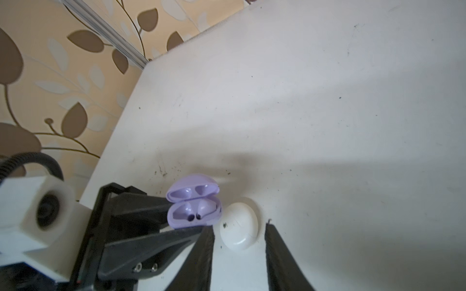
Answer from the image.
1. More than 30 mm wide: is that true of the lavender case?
yes
